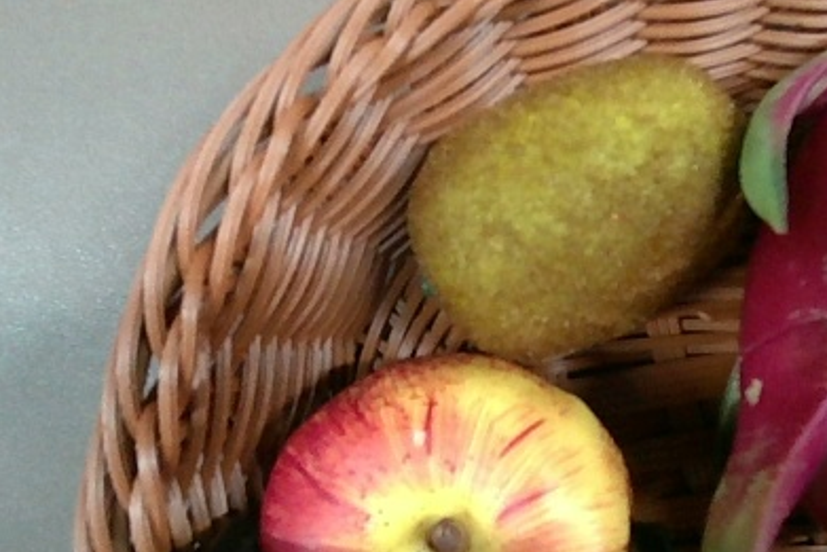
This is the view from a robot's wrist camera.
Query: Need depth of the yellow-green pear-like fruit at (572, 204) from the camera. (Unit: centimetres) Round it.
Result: The camera is 14 cm from the yellow-green pear-like fruit at (572, 204).
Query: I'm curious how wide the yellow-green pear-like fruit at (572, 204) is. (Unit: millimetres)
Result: It measures about 62 mm.
